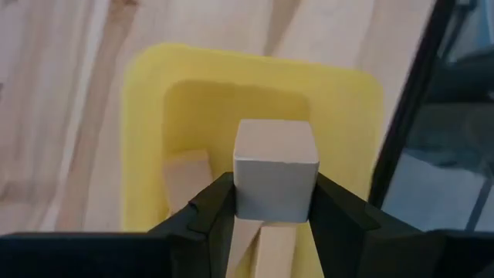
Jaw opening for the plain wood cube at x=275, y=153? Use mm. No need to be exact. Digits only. 28
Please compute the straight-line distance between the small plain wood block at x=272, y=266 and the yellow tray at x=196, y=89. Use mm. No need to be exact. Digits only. 141
